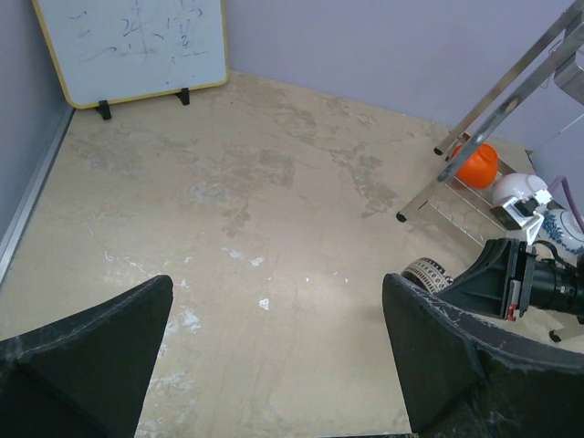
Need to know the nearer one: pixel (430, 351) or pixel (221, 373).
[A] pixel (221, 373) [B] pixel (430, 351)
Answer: B
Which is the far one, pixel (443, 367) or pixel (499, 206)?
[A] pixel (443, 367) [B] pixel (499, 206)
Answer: B
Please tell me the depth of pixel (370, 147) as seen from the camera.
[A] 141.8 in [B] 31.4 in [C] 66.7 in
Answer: B
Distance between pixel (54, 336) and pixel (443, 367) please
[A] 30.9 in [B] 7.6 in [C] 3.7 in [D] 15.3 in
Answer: C
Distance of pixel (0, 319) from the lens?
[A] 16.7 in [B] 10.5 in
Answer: A
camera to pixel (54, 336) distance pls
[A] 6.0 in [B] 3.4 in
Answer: B
